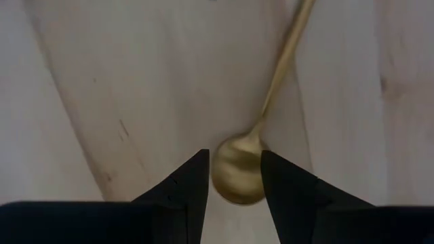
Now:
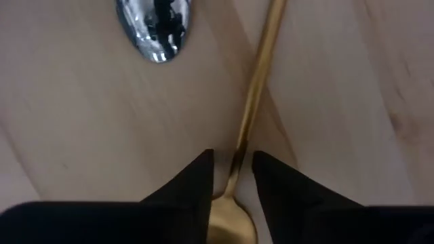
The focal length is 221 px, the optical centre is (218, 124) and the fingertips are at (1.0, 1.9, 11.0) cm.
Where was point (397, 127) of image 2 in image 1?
[384, 88]
